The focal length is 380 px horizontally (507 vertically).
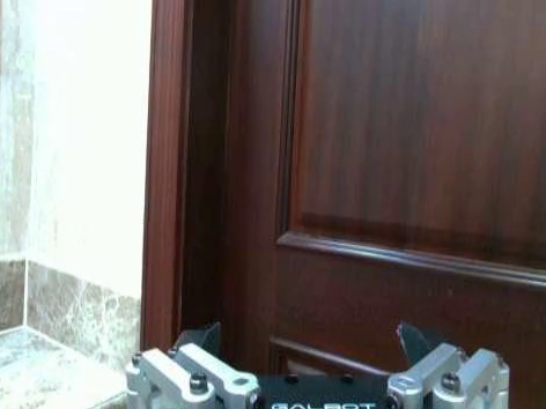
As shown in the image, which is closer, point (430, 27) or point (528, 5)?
point (528, 5)

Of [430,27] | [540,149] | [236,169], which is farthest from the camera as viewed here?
[236,169]

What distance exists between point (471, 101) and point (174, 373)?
19.62 inches

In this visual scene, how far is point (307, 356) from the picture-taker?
62.7 centimetres

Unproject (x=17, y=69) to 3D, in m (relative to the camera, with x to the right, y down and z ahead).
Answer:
(-0.554, -0.220, 0.841)

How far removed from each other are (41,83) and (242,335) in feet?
2.05

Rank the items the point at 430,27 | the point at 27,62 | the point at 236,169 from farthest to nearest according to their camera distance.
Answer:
the point at 27,62
the point at 236,169
the point at 430,27

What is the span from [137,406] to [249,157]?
1.816ft

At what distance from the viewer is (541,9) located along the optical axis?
455 mm

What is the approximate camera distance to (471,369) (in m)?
0.14

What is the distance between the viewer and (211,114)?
672 millimetres

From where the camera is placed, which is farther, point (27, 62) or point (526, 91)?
point (27, 62)

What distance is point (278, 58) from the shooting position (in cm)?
65.6

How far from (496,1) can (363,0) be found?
0.611 ft

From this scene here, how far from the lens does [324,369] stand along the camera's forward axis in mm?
610

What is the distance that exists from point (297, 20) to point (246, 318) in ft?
1.33

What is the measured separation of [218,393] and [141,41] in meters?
0.67

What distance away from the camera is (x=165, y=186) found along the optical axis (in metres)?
0.63

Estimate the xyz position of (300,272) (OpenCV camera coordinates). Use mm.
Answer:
(47, 86, 634)

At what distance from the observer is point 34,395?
613 mm

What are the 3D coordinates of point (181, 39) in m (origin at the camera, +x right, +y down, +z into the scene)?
(-0.148, -0.201, 0.616)

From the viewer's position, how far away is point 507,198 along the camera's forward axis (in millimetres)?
475

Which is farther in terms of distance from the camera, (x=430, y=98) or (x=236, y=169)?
(x=236, y=169)
